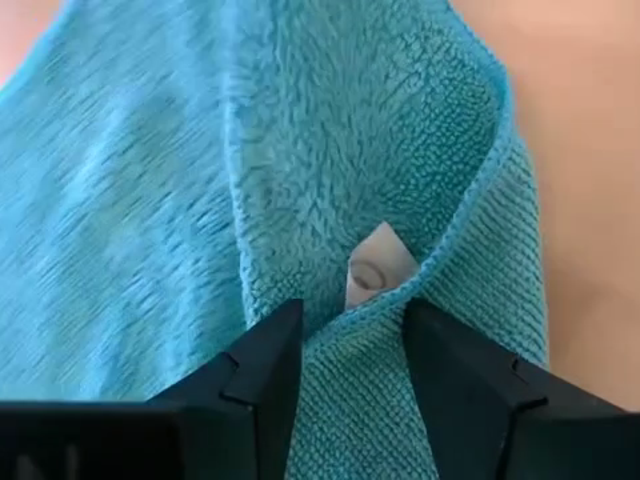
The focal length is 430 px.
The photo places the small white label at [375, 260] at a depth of 11.3 cm.
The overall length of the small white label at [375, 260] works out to 1.9 cm.
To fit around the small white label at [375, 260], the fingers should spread 1.3 cm.
